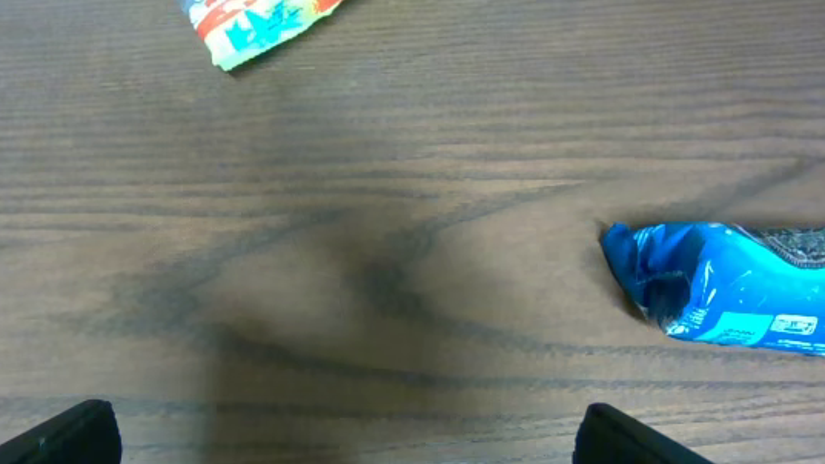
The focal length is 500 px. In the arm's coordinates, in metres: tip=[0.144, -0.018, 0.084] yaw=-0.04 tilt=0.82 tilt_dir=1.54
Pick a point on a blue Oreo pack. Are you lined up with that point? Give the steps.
Blue Oreo pack: at (730, 283)
Spot straight below the gripper: (342, 435)
Gap right in the picture ≈ 0.128 m
Gap up in the picture ≈ 0.047 m
Picture right, in the arm's axes = (cos(yaw), sin(yaw)) = (cos(-0.04), sin(-0.04)) = (0.999, -0.040)
Picture up, in the arm's axes = (-sin(yaw), cos(yaw)) = (0.040, 0.999)
Move = gap right × picture right + gap up × picture up = 0.128 × (0.999, -0.040) + 0.047 × (0.040, 0.999) = (0.130, 0.042) m
Target = tip + move = (0.144, -0.018) + (0.130, 0.042) = (0.274, 0.024) m
Distance to move = √(0.130² + 0.042²) = 0.137 m
Lined up (within 0.02 m)? 0.137 ≥ 0.02, so no
